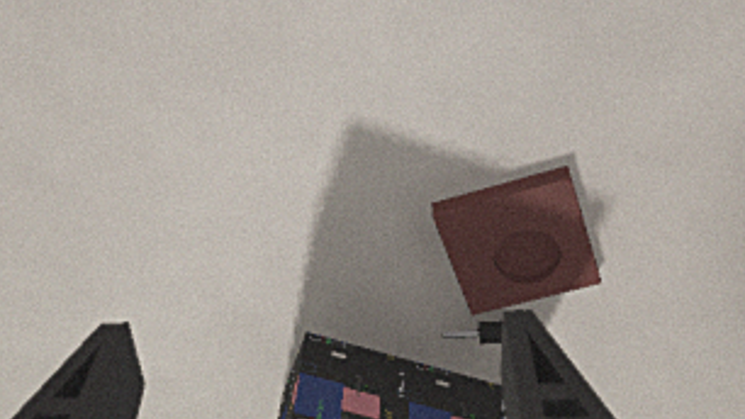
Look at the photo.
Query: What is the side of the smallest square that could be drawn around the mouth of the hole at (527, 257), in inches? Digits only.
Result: 1.2
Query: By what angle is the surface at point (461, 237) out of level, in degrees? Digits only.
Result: 0
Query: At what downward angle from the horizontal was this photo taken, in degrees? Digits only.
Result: 56
